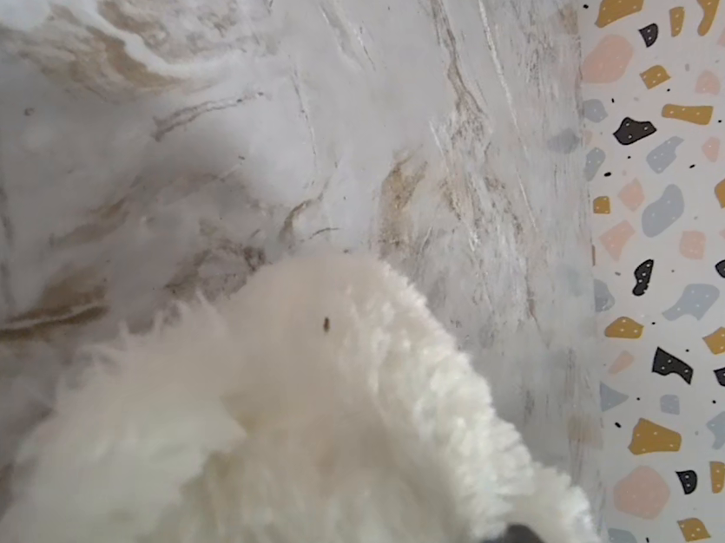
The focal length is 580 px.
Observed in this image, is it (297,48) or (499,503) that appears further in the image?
(297,48)

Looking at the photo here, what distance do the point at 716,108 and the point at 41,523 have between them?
0.828 meters

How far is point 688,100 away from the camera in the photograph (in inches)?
29.51

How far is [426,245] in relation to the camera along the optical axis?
0.312 meters

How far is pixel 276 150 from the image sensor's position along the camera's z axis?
20.3 centimetres

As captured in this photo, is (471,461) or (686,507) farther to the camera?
(686,507)

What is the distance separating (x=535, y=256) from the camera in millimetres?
496

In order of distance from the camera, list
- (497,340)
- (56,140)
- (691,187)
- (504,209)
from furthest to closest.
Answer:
1. (691,187)
2. (504,209)
3. (497,340)
4. (56,140)

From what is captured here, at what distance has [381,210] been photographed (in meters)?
0.270

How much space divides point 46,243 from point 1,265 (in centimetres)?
1.2

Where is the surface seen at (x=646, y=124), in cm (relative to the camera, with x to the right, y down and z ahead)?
(33.9, -17.1, 76.8)

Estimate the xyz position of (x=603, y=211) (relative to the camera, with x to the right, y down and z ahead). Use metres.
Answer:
(0.294, -0.073, 0.787)

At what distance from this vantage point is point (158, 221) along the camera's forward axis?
0.154 metres

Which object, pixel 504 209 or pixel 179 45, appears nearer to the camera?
pixel 179 45

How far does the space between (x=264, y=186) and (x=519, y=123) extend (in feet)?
1.092

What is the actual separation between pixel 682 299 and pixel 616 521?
0.264m

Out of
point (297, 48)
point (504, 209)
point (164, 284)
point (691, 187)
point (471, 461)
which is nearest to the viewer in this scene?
point (471, 461)

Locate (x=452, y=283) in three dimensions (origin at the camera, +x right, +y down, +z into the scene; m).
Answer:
(0.047, 0.005, 0.340)

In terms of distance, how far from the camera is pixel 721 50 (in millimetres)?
736

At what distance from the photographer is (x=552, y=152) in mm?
569

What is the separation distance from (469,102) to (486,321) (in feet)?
0.426

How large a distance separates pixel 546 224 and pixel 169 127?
43.3 centimetres

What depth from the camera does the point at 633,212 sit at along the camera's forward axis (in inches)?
30.48
